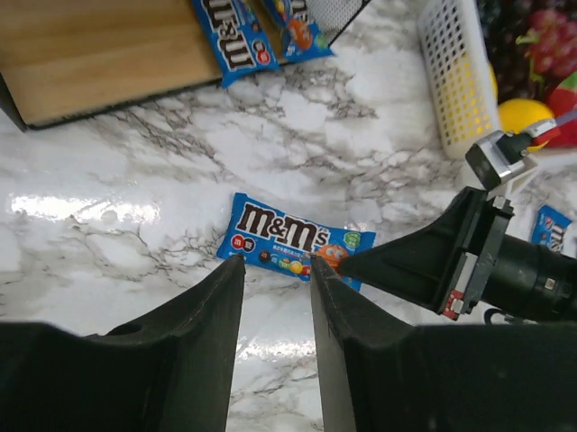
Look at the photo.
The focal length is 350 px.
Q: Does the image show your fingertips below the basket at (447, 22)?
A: yes
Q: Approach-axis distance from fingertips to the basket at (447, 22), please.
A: 34.4 centimetres
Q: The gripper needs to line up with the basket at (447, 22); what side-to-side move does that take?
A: right: 18.4 centimetres
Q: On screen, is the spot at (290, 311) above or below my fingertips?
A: below
